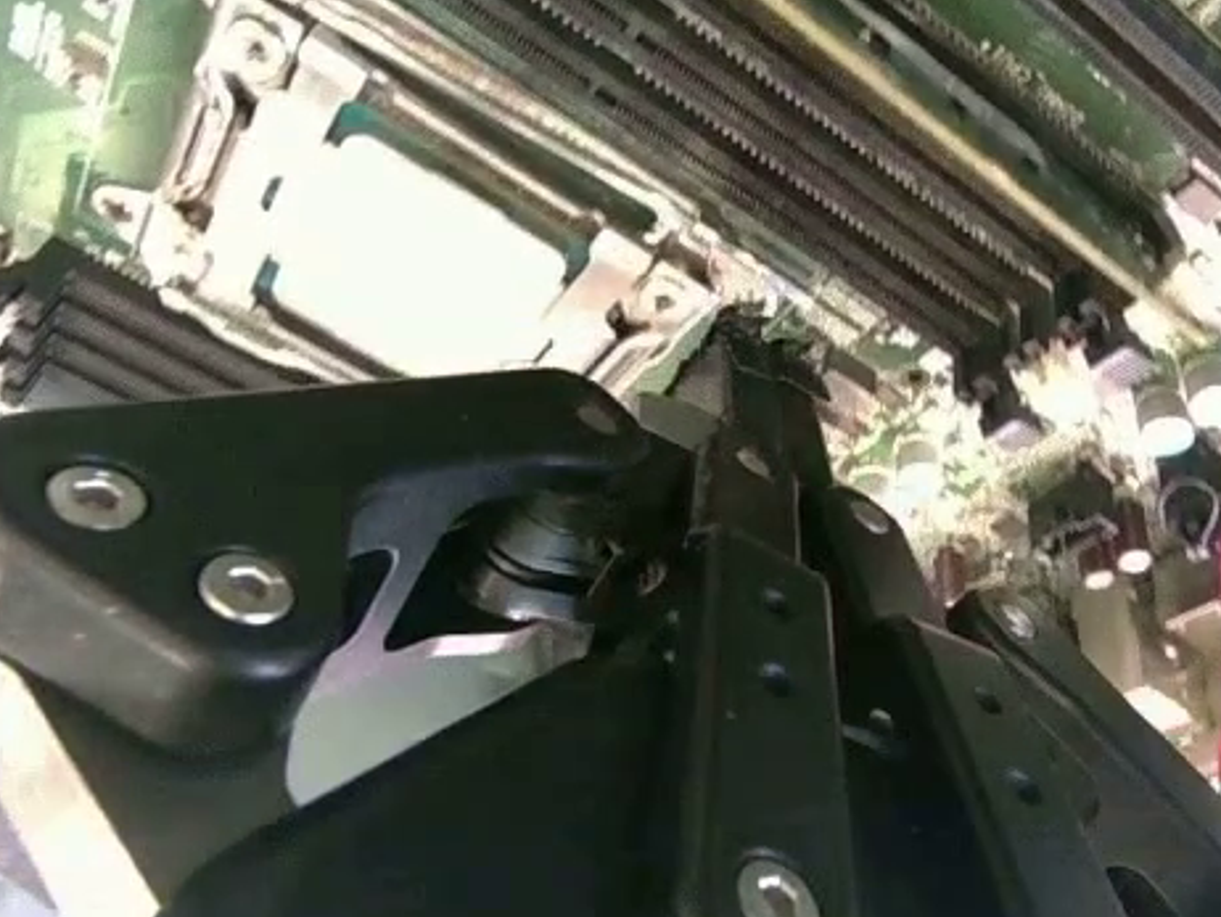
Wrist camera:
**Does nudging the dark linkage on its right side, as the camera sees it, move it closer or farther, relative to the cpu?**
closer

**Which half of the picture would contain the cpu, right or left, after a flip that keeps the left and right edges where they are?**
left

